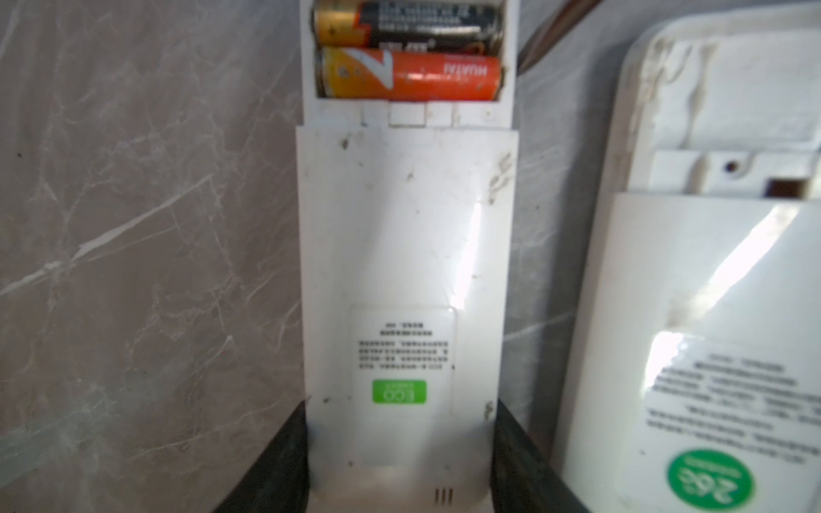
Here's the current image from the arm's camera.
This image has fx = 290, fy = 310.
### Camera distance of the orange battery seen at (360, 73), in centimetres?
6.8

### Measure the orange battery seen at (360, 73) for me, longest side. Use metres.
0.045

